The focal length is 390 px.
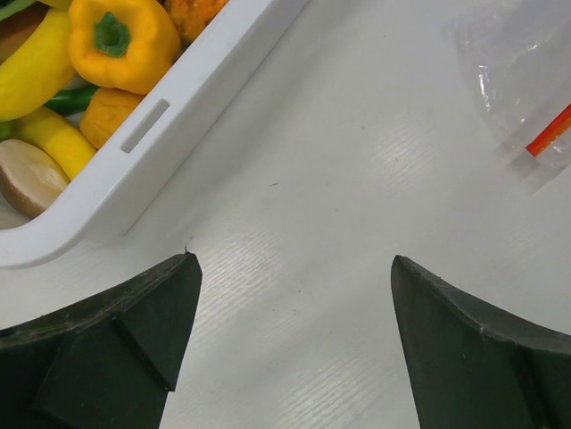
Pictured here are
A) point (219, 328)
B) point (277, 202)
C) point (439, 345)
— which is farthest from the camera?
point (277, 202)

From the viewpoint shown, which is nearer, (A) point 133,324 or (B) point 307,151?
(A) point 133,324

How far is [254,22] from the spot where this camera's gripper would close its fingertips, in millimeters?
169

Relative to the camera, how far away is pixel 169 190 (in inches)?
14.29

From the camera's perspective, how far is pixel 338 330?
343 mm

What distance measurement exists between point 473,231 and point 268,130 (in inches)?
8.91

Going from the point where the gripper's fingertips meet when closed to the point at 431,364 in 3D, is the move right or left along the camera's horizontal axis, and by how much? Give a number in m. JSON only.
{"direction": "right", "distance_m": 0.036}

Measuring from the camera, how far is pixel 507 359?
0.196 feet

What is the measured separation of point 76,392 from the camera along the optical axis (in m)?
0.075

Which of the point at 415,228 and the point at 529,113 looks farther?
the point at 529,113

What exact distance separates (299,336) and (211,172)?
17.1 cm

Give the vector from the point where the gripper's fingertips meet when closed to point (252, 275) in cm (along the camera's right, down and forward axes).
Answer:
(-3.2, 3.7, 20.1)

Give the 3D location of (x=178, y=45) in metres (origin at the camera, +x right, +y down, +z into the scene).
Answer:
(-0.088, -0.140, 0.326)

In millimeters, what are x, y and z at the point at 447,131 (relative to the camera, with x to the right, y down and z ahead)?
(170, -86, 397)

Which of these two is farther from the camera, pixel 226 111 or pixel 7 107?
pixel 226 111

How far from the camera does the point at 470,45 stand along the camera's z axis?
16.74 inches

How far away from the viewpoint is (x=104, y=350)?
85mm

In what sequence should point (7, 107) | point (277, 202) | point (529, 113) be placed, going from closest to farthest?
point (7, 107) < point (277, 202) < point (529, 113)

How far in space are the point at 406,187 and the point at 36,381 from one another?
358 millimetres

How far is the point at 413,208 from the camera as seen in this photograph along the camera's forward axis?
14.75 inches

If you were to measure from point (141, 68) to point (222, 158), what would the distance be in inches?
4.39

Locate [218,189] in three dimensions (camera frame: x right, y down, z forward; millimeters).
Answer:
(-62, -24, 367)

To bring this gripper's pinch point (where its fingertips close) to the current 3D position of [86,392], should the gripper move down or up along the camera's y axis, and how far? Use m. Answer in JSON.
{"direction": "down", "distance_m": 0.017}

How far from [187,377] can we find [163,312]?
240 millimetres

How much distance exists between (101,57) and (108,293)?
9.62 inches

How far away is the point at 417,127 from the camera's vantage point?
0.396 meters

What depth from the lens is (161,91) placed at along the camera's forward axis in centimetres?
22.7
